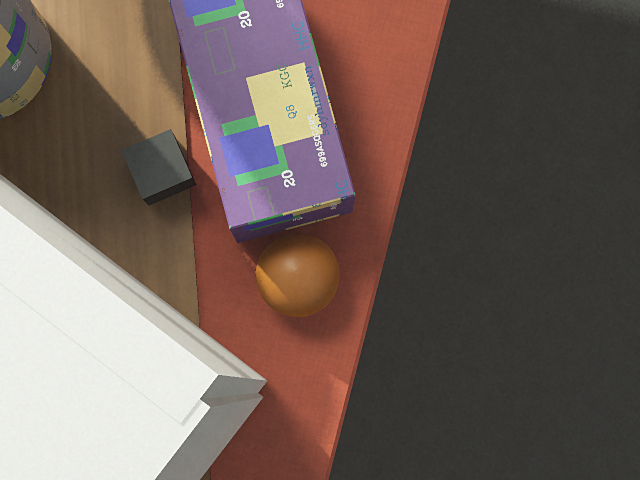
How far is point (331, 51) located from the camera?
0.773m

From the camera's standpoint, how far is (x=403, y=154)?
2.518ft

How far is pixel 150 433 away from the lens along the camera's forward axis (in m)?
0.376

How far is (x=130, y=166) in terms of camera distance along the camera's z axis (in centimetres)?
73.6

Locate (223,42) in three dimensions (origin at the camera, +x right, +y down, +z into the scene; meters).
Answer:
(-0.047, -0.095, 0.703)

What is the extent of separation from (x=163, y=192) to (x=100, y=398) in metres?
0.371

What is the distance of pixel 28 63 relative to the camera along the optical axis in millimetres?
720

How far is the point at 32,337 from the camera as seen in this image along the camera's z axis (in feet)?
1.241

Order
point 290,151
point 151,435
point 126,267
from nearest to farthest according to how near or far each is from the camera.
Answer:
point 151,435, point 290,151, point 126,267

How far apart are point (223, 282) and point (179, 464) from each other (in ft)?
1.065

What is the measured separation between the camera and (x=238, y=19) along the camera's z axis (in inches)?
27.70

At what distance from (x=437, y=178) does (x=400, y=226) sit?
0.228 ft

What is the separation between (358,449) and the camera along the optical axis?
1622 millimetres

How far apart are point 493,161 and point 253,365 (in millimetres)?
941

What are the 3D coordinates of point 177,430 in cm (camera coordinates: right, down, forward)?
(-3.7, 4.9, 37.6)

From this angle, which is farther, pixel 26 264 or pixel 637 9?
pixel 637 9

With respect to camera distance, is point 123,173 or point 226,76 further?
point 123,173
